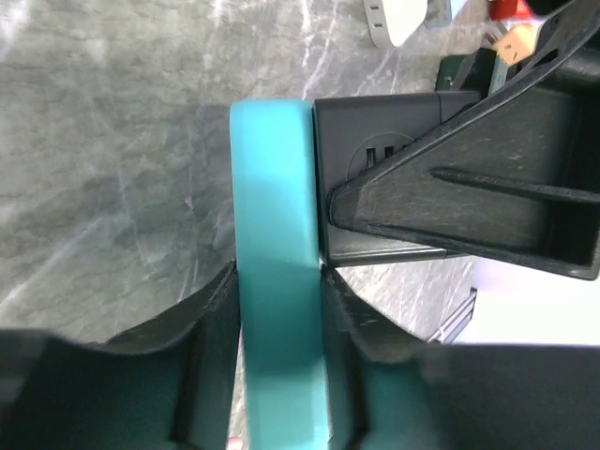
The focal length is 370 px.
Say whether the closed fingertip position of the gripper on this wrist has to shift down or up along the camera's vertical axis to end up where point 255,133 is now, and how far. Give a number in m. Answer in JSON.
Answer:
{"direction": "up", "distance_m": 0.049}

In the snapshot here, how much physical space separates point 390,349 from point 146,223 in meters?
0.15

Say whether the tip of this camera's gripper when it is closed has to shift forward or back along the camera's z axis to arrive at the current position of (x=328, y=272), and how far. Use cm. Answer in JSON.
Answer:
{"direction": "back", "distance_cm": 1.9}

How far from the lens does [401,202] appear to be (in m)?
0.12

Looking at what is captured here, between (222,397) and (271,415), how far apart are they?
0.03 metres

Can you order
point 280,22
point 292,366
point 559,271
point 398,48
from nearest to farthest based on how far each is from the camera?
point 559,271, point 292,366, point 280,22, point 398,48

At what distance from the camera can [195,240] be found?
0.696 feet

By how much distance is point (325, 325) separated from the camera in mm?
124

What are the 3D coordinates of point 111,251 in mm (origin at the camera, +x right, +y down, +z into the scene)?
(-91, 12, 177)

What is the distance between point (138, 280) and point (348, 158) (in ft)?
0.43

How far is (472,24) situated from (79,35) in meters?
0.42

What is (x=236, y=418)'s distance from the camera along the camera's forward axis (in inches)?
11.02

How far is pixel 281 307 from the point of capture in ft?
0.42

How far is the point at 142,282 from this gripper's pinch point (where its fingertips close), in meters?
0.09

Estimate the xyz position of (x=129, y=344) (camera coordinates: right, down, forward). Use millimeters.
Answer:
(-32, 22, 69)

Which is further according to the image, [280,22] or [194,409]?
[280,22]

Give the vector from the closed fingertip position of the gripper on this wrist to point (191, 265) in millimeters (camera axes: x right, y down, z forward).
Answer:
(-57, 5, 65)

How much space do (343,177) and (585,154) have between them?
7.5 centimetres

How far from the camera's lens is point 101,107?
0.518 feet

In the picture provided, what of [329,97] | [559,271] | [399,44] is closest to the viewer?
[559,271]

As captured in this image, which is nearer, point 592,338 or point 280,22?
point 280,22

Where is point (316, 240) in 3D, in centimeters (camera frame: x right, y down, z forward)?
(0.6, 0.5, 12.8)

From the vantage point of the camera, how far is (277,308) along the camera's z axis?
0.421ft

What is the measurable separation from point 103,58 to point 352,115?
0.11m

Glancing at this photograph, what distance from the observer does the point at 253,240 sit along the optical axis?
127 millimetres

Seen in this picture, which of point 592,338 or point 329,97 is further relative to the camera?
point 592,338

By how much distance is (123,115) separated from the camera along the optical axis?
0.17 m
